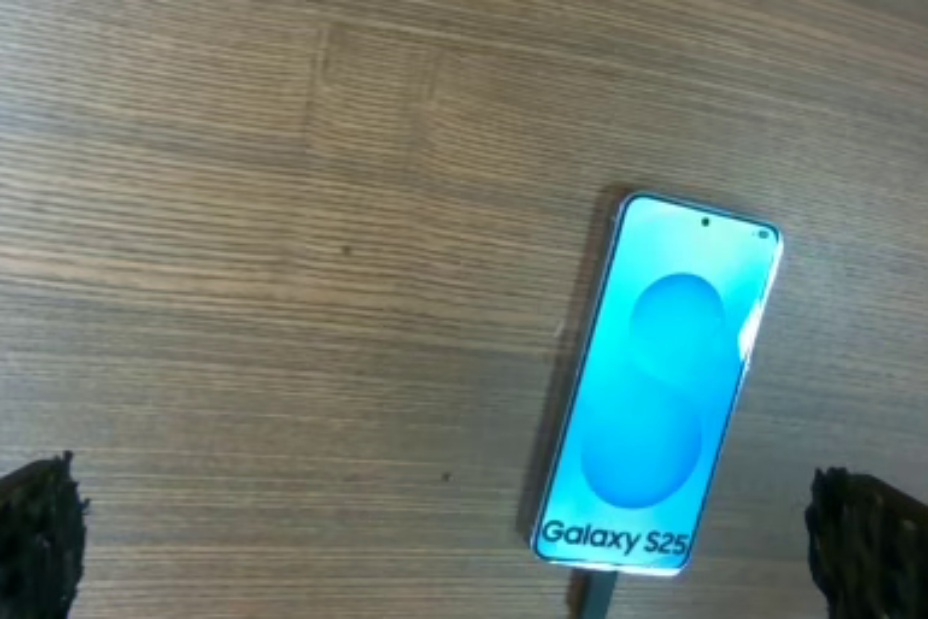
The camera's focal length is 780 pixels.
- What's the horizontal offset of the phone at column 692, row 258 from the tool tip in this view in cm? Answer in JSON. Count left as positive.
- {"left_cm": -8.7}
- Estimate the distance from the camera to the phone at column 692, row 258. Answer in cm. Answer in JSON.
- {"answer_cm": 29.4}
